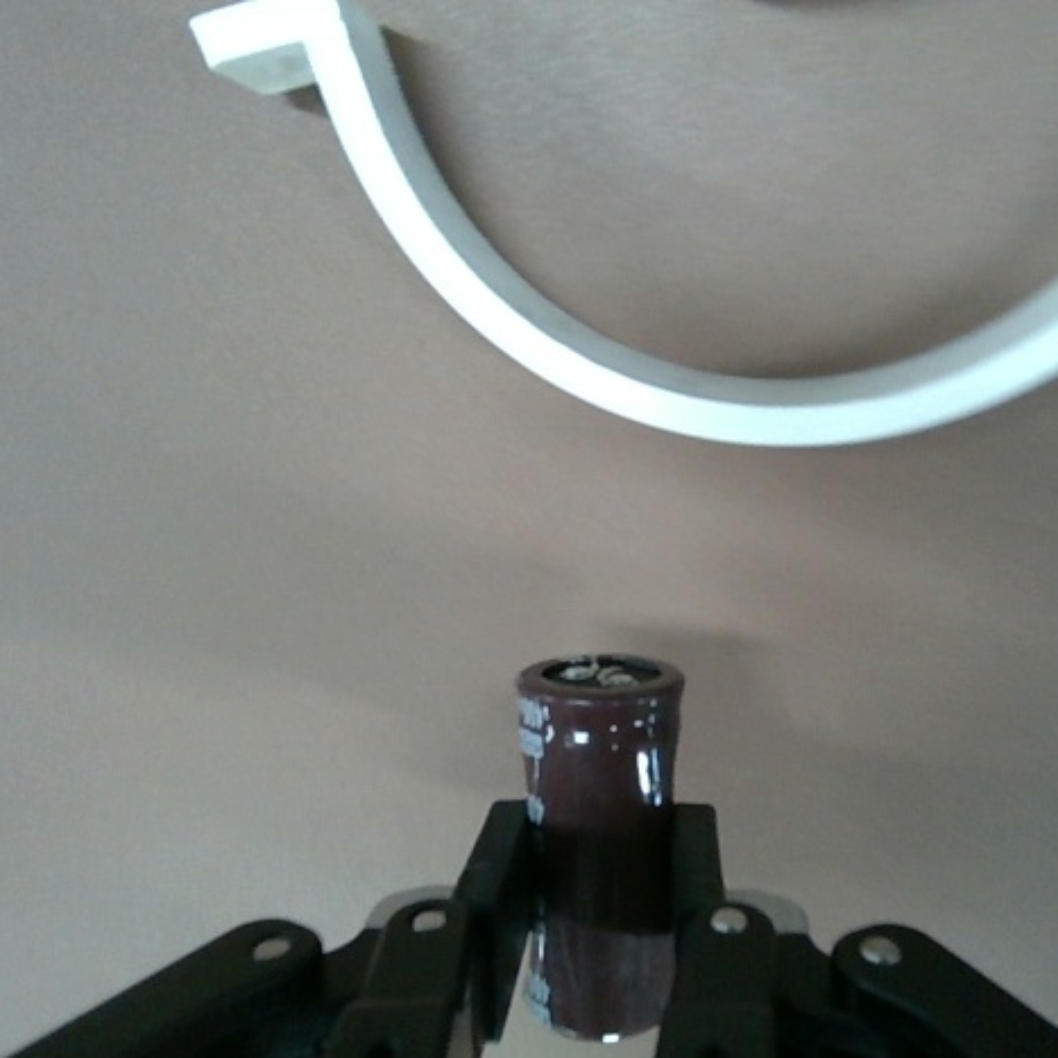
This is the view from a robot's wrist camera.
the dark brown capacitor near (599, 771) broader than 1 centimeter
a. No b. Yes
b. Yes
